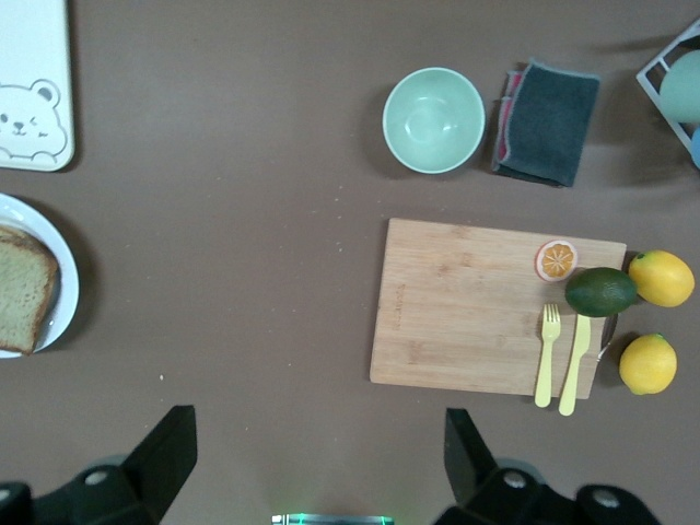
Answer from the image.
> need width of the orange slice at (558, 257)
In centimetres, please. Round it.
6 cm
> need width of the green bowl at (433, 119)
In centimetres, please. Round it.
12 cm
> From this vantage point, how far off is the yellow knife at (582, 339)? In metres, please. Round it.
0.60 m
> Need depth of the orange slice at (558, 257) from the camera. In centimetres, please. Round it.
57 cm
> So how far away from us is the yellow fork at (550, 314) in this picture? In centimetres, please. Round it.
59 cm
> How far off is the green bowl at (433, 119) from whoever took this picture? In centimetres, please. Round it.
53 cm
